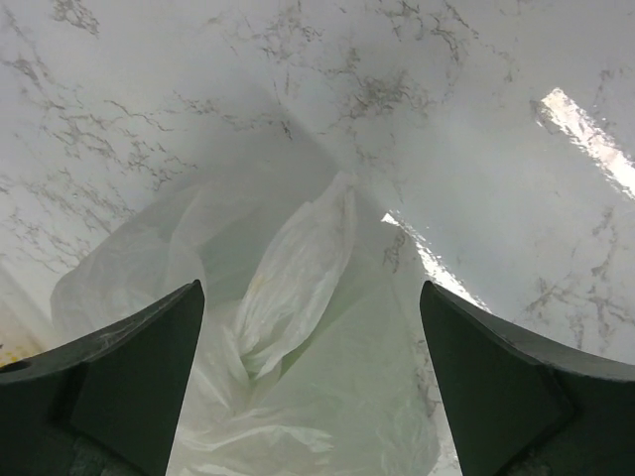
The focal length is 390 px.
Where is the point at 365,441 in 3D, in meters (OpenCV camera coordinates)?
(0.026, 0.105, 0.199)

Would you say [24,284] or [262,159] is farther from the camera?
[24,284]

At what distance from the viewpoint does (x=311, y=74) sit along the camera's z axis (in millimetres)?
240

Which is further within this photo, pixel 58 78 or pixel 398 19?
pixel 58 78

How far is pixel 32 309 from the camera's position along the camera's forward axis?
1.573 feet

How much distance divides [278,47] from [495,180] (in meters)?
0.155

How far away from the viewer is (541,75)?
0.195m

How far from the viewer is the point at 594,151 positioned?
19.8 cm

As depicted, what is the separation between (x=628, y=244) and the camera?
0.208m

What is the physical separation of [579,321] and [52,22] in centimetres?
43.5

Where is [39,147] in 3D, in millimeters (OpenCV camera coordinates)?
(-262, -87, 363)

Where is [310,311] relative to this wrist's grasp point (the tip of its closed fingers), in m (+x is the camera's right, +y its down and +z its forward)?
(-0.001, 0.013, 0.030)

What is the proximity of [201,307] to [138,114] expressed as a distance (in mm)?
221

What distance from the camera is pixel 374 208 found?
0.257 metres

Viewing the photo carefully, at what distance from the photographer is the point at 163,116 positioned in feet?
0.967

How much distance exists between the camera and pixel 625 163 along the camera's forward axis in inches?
7.69

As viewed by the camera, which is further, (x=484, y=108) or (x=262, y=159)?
(x=262, y=159)

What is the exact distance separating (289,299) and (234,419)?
0.061m

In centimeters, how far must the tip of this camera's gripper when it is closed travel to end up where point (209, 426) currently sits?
8.6

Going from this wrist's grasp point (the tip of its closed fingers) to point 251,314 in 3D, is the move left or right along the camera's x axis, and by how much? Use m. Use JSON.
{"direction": "left", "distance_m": 0.028}

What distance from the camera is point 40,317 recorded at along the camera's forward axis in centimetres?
47.9

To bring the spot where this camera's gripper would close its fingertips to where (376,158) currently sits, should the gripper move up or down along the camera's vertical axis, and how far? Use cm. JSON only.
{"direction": "up", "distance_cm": 7.2}

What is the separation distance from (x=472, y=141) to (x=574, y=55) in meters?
0.060

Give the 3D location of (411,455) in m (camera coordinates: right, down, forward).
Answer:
(0.057, 0.129, 0.228)

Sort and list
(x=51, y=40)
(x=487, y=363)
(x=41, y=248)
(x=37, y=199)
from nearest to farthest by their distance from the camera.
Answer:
(x=487, y=363)
(x=51, y=40)
(x=37, y=199)
(x=41, y=248)

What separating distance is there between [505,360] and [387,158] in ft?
0.573

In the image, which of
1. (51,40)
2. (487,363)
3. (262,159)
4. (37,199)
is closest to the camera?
(487,363)
